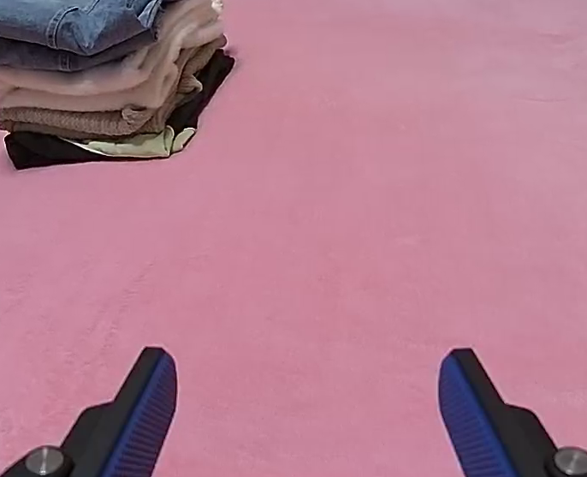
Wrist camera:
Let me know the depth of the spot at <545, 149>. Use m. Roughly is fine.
0.54
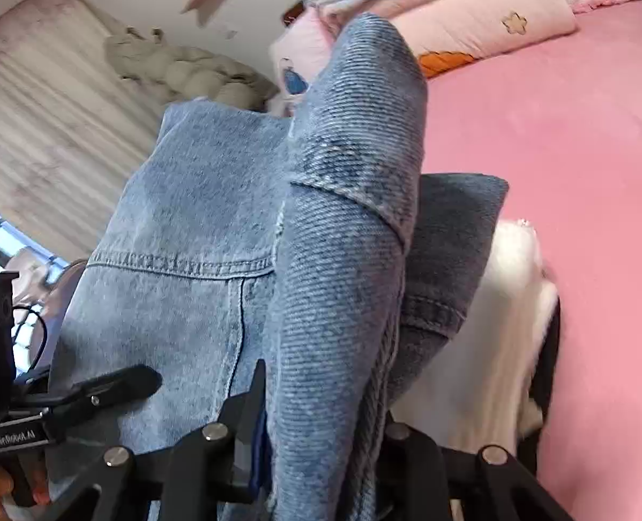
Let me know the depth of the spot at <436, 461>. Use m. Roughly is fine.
0.07
